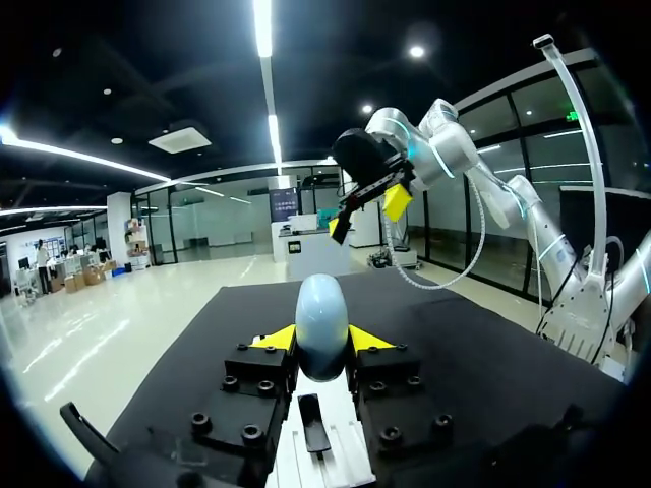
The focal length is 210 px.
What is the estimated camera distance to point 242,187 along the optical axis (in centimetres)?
481.5

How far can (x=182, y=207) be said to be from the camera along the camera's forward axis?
4.49 metres

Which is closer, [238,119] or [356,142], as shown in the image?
[356,142]

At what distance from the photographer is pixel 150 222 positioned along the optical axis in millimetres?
4244

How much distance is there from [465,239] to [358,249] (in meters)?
2.60

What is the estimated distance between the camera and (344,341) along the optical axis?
89mm

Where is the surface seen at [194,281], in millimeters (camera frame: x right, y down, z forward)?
(-2269, 566, 3095)

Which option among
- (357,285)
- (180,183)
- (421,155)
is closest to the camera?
(421,155)

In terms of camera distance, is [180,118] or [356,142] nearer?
[356,142]

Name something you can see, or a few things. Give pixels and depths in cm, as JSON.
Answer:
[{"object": "case", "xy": [321, 311], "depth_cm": 8.5}]

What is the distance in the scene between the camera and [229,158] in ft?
14.41

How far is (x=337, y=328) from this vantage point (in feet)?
0.28

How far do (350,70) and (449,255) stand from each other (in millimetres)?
3001

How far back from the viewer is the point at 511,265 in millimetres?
1822

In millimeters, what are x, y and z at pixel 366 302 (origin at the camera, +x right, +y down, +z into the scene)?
(93, 134, 509)

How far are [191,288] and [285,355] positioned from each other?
11.227ft

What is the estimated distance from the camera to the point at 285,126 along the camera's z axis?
3459 mm

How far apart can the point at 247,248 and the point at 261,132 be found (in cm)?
267.3
